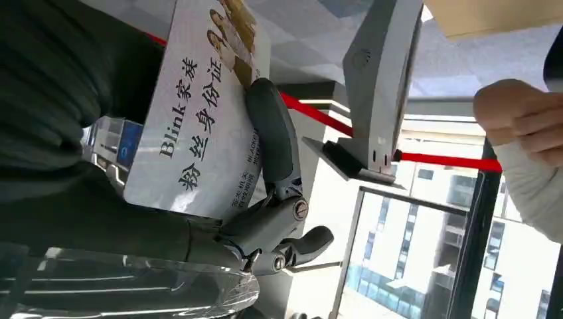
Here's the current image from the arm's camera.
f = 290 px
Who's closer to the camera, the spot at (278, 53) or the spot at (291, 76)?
spot at (278, 53)

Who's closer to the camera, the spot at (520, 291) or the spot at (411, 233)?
spot at (520, 291)

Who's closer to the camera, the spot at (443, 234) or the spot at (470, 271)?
spot at (470, 271)

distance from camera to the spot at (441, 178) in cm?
324

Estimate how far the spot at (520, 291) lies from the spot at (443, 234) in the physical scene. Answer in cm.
78

